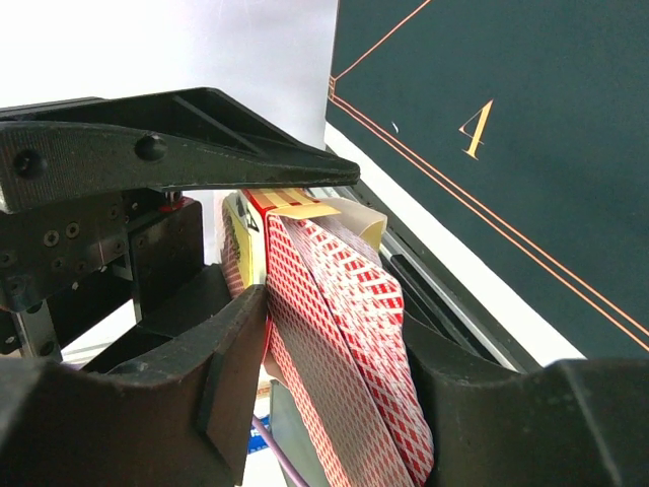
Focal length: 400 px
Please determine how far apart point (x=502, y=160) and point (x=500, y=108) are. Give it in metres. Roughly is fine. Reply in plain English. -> The distance is about 0.04 m.
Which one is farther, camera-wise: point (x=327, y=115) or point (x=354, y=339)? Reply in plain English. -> I think point (x=327, y=115).
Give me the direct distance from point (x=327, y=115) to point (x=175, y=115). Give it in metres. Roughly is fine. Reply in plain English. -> Looks like 0.40 m.
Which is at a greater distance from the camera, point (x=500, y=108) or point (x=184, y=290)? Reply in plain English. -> point (x=500, y=108)
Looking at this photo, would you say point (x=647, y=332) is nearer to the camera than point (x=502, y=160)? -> yes
